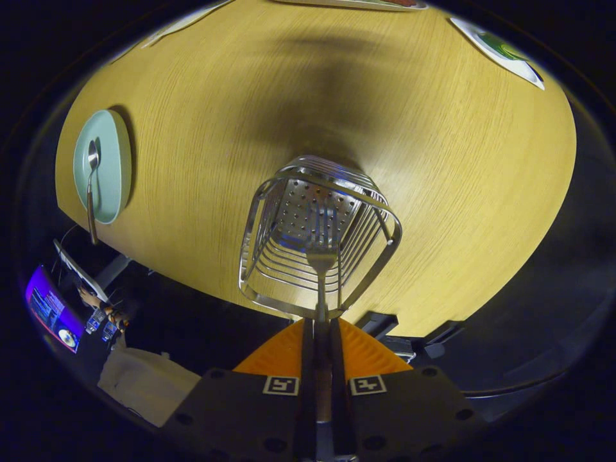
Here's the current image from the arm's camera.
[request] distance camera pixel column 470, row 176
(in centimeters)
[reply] 15.4 centimeters, roughly.
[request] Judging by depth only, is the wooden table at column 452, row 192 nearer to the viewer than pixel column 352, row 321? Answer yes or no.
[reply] Yes
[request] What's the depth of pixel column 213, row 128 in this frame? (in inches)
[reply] Pixel column 213, row 128 sits about 6.6 inches away.
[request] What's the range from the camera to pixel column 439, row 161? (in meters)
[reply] 0.155 meters from the camera.
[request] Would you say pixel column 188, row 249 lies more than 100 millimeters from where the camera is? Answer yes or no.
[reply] Yes
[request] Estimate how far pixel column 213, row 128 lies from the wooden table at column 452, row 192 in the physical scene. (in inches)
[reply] About 9.6 inches, straight-line.
